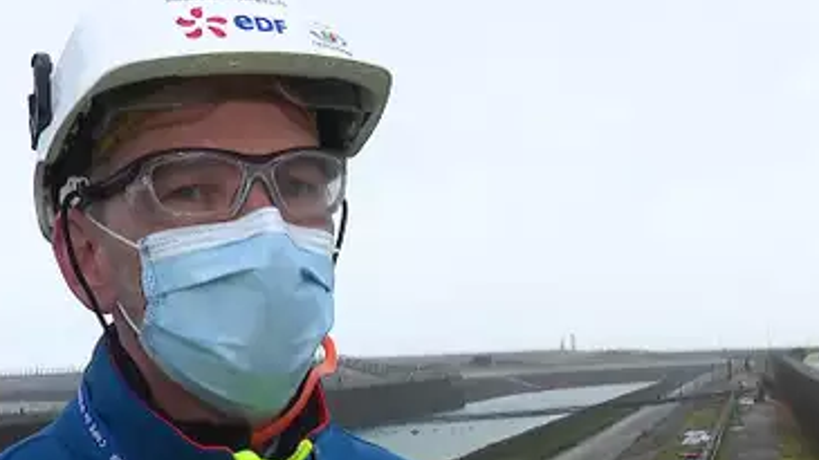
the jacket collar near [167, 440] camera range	80.5 centimetres
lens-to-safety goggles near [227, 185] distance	84.6 centimetres
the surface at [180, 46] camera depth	82.4 centimetres
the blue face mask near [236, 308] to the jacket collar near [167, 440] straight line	9.8 centimetres
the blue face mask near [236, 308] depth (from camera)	85.9 centimetres
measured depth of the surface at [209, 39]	83.4 centimetres
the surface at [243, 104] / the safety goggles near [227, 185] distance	4.9 centimetres
